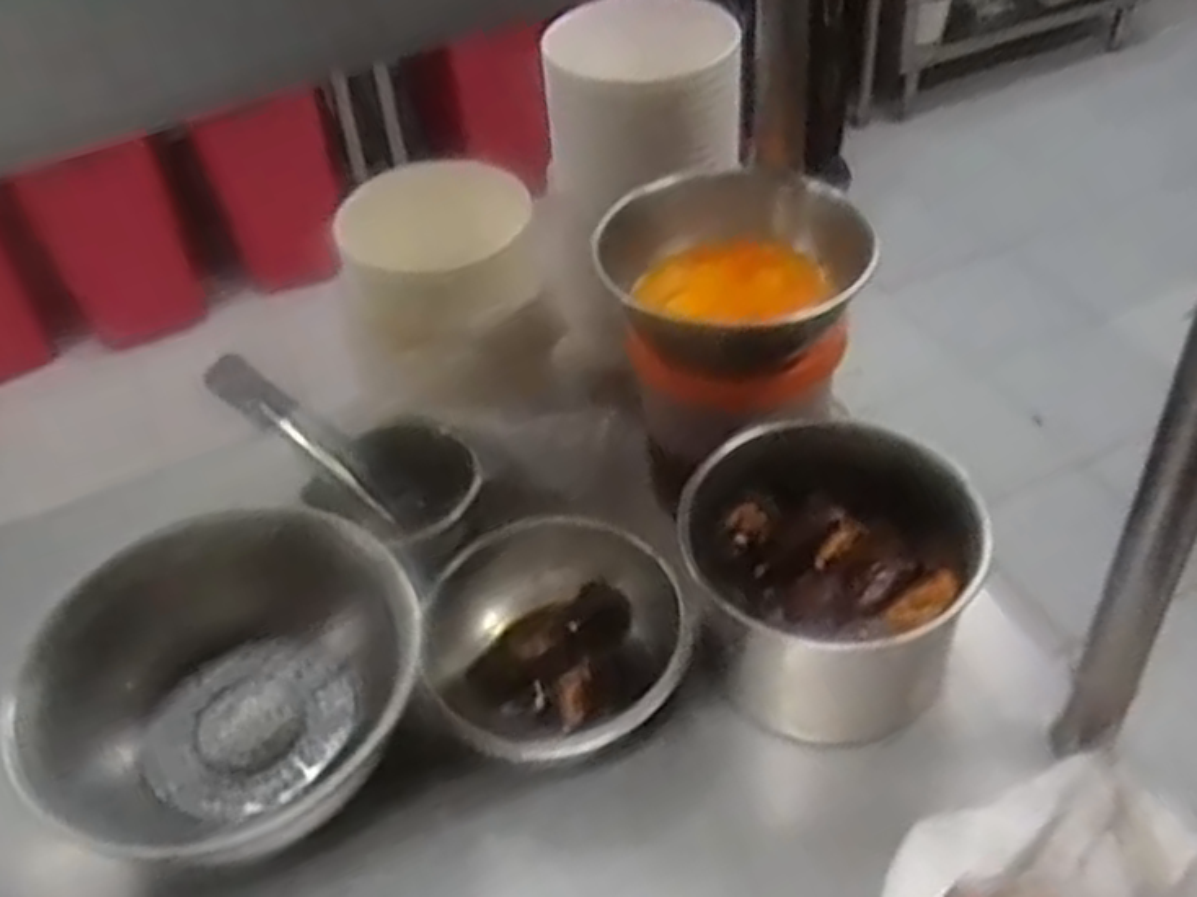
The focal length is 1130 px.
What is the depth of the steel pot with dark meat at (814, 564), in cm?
68.9
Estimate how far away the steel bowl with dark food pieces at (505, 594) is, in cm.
69.6
